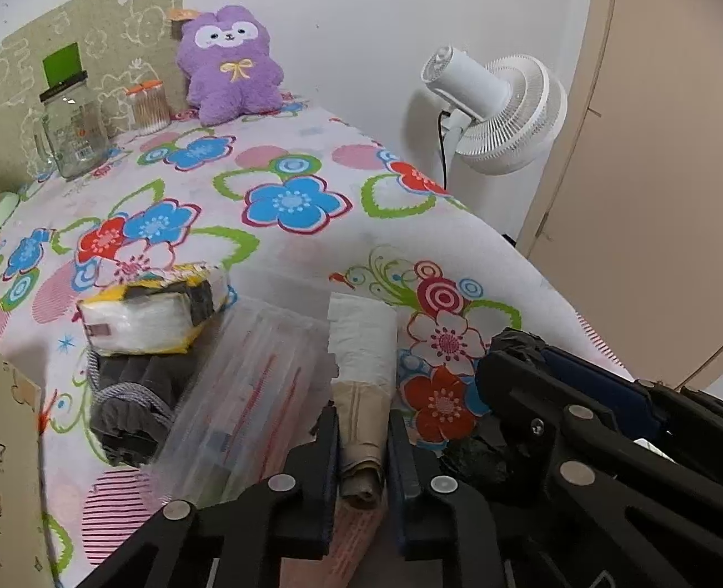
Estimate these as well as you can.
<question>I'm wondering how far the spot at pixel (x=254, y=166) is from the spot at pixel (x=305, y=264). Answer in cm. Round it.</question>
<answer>15 cm.</answer>
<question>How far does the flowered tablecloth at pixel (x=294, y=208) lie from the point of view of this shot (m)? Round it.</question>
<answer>0.25 m.</answer>
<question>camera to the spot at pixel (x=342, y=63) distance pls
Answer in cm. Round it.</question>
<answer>55 cm.</answer>
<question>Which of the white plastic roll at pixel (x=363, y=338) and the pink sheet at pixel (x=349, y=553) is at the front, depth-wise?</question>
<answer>The pink sheet.</answer>
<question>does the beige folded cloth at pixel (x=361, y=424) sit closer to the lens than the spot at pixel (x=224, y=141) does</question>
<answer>Yep.</answer>
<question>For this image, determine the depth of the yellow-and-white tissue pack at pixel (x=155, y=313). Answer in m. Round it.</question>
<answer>0.11 m.</answer>
